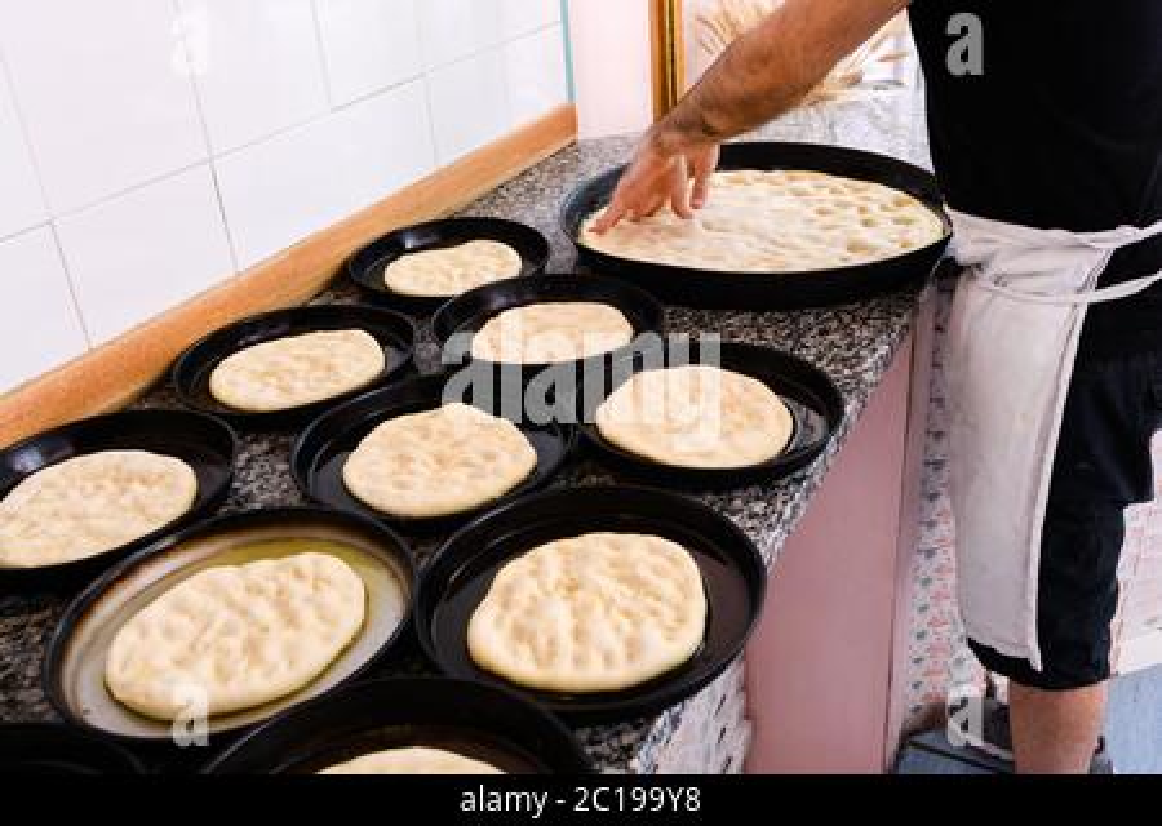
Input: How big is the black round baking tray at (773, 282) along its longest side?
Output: 0.47 m
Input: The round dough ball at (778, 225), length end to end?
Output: 0.49 m
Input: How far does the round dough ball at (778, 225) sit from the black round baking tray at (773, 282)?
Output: 0.24 m
